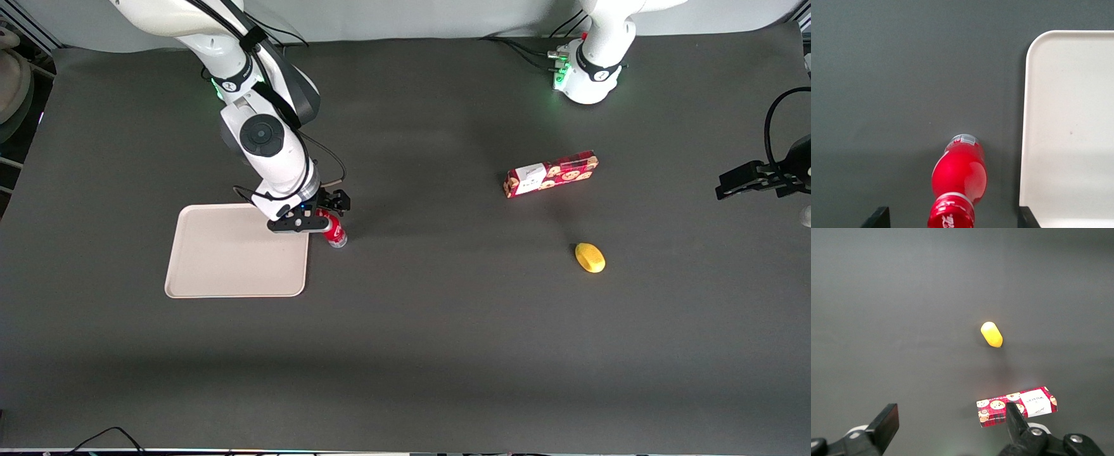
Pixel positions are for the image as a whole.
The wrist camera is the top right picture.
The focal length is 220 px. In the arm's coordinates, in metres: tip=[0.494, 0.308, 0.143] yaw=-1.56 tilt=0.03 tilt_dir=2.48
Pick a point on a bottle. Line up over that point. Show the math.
Bottle: at (958, 180)
Going straight down, the gripper lands at: (951, 210)
Offset right in the image ≈ 0.004 m
Offset up in the image ≈ 0.016 m
Image right, in the arm's axes = (cos(yaw), sin(yaw)) = (cos(-1.56), sin(-1.56)) = (0.011, -1.000)
Image up, in the arm's axes = (-sin(yaw), cos(yaw)) = (1.000, 0.011)
Move = offset right * image right + offset up * image up = 0.004 * (0.011, -1.000) + 0.016 * (1.000, 0.011) = (0.016, -0.004) m
New position = tip + move = (0.494, 0.308) + (0.016, -0.004) = (0.510, 0.304) m
Distance to move = sqrt(0.016^2 + (-0.004)^2) = 0.016 m
Lined up already (within 0.02 m)? 0.016 < 0.02, so yes
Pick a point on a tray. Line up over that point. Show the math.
Tray: at (1081, 124)
Going straight down, the gripper lands at: (951, 210)
Offset right in the image ≈ 0.168 m
Offset up in the image ≈ 0.044 m
Image right, in the arm's axes = (cos(yaw), sin(yaw)) = (cos(-1.56), sin(-1.56)) = (0.011, -1.000)
Image up, in the arm's axes = (-sin(yaw), cos(yaw)) = (1.000, 0.011)
Move = offset right * image right + offset up * image up = 0.168 * (0.011, -1.000) + 0.044 * (1.000, 0.011) = (0.046, -0.168) m
New position = tip + move = (0.494, 0.308) + (0.046, -0.168) = (0.540, 0.140) m
Distance to move = sqrt(0.046^2 + (-0.168)^2) = 0.174 m
Lined up already (within 0.02 m)? 0.174 >= 0.02, so no
